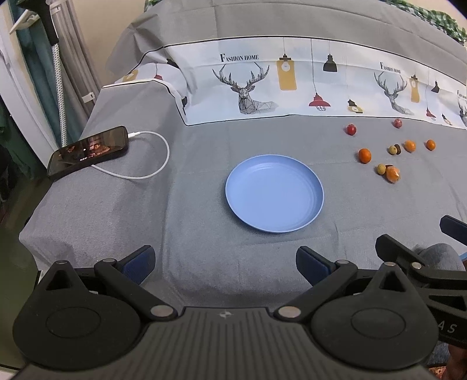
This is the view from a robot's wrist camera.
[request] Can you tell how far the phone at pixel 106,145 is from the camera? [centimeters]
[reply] The camera is 31.7 centimeters from the phone at pixel 106,145.
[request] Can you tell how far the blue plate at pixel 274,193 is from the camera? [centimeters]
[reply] The camera is 43.2 centimeters from the blue plate at pixel 274,193.
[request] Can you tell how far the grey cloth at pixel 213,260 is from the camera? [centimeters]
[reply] The camera is 36.2 centimeters from the grey cloth at pixel 213,260.
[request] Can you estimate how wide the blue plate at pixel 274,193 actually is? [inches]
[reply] Around 7.7 inches, I'd say.
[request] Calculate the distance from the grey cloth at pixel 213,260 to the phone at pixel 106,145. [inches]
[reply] 10.6 inches
